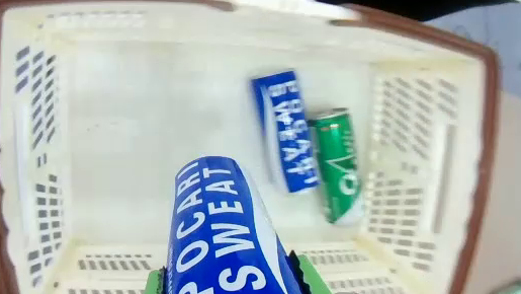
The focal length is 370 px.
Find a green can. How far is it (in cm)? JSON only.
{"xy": [339, 165], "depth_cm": 38.4}
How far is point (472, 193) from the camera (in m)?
0.252
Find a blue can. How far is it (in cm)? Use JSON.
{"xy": [224, 235], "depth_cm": 13.3}
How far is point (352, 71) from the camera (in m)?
0.408
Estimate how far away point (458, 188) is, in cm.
27.1
